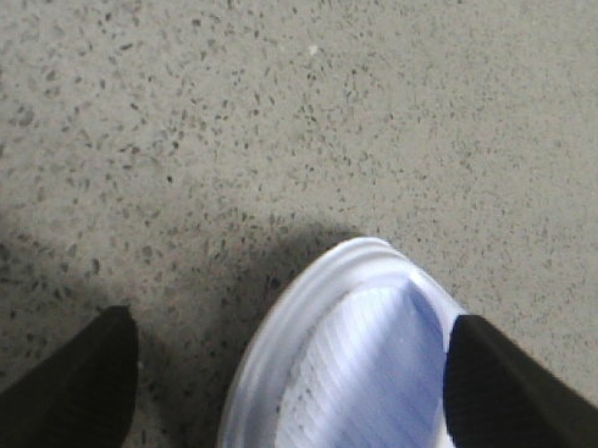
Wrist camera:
1. How far back from the lens is pixel 288,368?
A: 3.7 cm
B: 1.9 cm
C: 13.9 cm
D: 7.1 cm
C: 13.9 cm
2. Can you tell how far pixel 458,234 is from the camera?
A: 25.0 cm
B: 46.2 cm
A: 25.0 cm
3. Can you estimate how far pixel 249,213 is from pixel 262,217?
0.5 cm.
